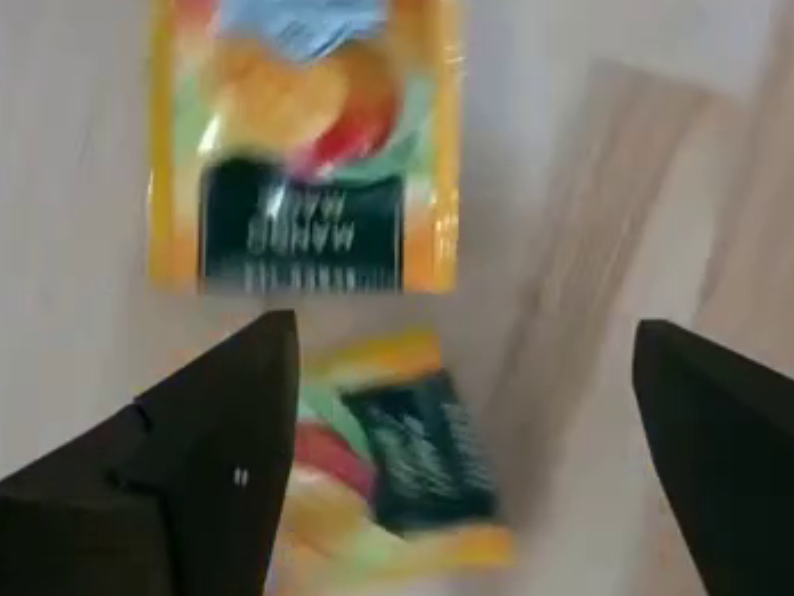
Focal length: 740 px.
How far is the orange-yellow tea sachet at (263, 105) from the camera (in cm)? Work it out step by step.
Physical span ≈ 6.2 cm
Endpoints: (154, 103), (457, 111)
Span in the image = √((457 − 154)² + (111 − 103)²) = 303 px
Depth = focal length × physical span ÷ span in the image = 740 × 6.2 ÷ 303 = 15.1 cm
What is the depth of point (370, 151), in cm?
15.1
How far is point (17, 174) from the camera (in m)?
0.150
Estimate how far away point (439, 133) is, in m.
0.152
